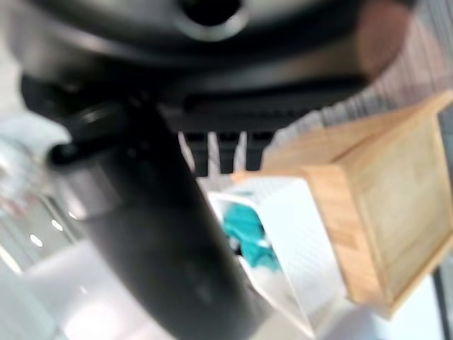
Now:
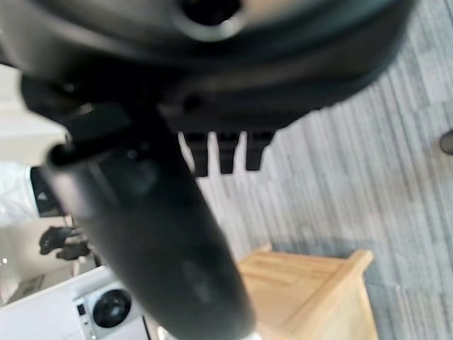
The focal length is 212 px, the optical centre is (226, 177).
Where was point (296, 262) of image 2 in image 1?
[350, 127]
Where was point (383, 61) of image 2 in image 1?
on the gripper
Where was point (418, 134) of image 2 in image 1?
out of view
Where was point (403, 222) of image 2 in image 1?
out of view
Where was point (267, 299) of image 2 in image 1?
[314, 154]
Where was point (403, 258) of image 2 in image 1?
out of view
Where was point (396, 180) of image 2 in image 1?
out of view
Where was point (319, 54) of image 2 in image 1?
on the gripper
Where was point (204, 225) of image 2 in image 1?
on the gripper
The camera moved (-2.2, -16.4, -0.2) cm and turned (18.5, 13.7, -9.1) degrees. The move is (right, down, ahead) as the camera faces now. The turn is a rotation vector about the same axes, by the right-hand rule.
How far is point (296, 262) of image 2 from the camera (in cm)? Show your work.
Same point in image 1: (350, 127)
Lens distortion: small
Corrected for the turn = (350, 127) rotated by (-18.5, -13.7, 9.1) degrees = (289, 212)
Parallax in y = 212 - 262 = -50 px
Pixels from centre = 212 - 177 = 35 px
Depth = (focal length * move down - pixels from centre * move ahead) / parallax = (212 * (-16.4) - 35 * (-0.2)) / (-50) = (-3476.8 - (-7)) / (-50) = -3469.8 / (-50) = 69.4 cm
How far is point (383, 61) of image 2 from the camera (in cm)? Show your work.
Same point in image 1: it moves with the camera, so can't triangulate
Estimated depth: about 5.8 cm
